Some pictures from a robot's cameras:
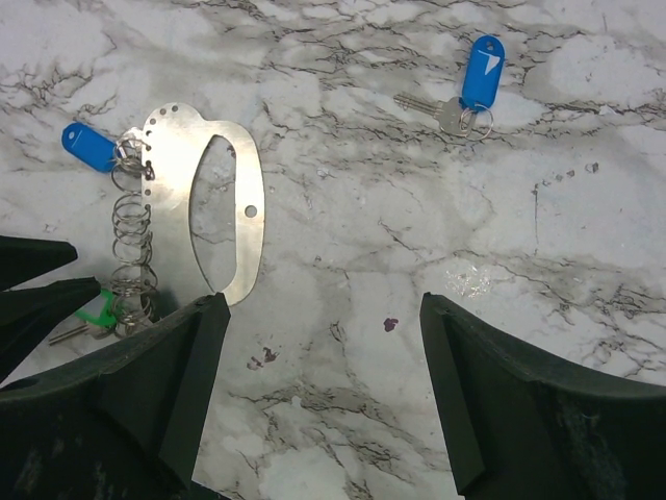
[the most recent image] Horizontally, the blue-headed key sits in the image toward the right.
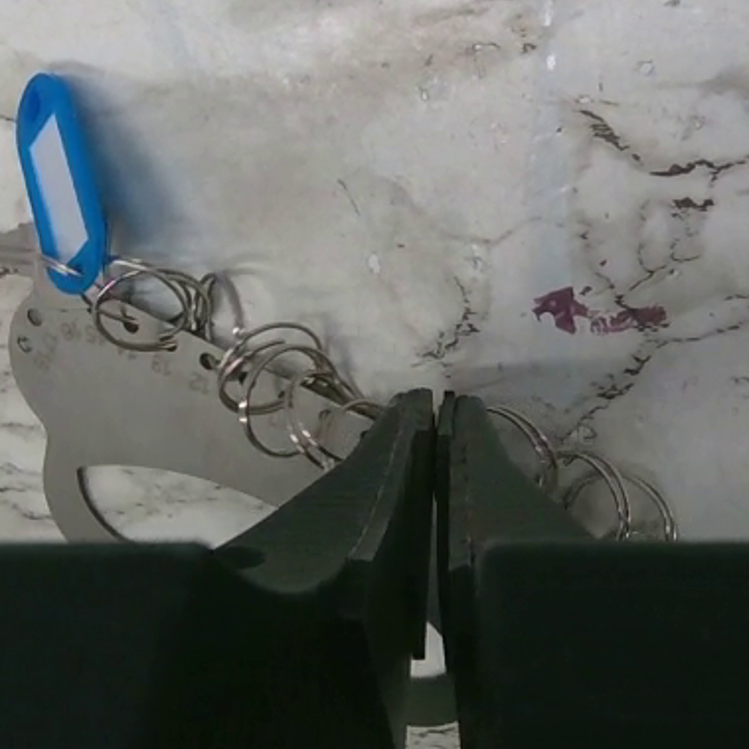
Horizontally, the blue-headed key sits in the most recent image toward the left.
